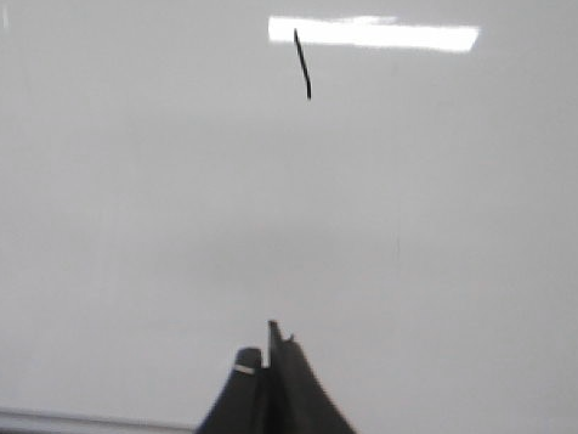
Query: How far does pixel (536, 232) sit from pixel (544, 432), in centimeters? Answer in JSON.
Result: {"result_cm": 14.7}
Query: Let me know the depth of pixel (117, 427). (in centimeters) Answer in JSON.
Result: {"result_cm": 44.9}
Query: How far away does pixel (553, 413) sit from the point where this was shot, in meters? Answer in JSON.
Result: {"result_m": 0.432}
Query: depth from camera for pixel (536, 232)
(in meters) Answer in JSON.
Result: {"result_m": 0.406}
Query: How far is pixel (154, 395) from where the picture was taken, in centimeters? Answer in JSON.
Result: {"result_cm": 44.3}
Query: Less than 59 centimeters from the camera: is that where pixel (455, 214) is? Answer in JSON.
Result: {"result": true}
